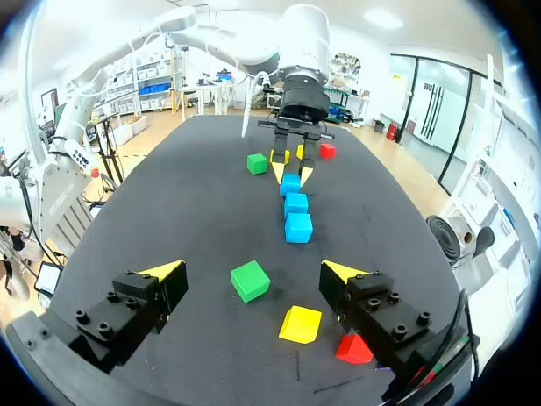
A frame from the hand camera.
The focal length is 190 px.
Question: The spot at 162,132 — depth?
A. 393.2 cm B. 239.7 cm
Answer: B

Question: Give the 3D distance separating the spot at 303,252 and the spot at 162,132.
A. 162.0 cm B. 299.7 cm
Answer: B

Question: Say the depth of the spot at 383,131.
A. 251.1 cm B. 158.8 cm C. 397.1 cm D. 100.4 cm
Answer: C

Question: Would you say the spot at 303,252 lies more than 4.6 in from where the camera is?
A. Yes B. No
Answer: A

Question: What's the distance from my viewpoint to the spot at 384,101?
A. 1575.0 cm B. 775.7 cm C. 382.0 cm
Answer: C

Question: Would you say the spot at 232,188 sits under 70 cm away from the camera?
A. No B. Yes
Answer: B

